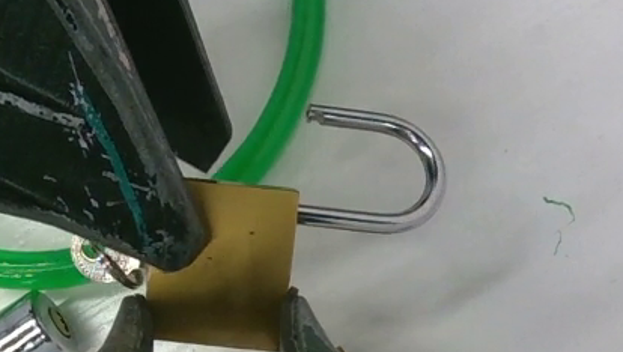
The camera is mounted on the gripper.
[request] Give the depth of the brass padlock at pixel (237, 256) relative to the camera. Report lengths in cm. Round it.
[reply] About 14 cm
[request] between the surface at (527, 86) and the surface at (234, 235) which is further from camera
[reply] The surface at (527, 86)
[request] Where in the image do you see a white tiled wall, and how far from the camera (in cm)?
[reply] I can't find the white tiled wall in this picture.
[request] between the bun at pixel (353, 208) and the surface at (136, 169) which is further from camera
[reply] This photo doesn't show any bun.
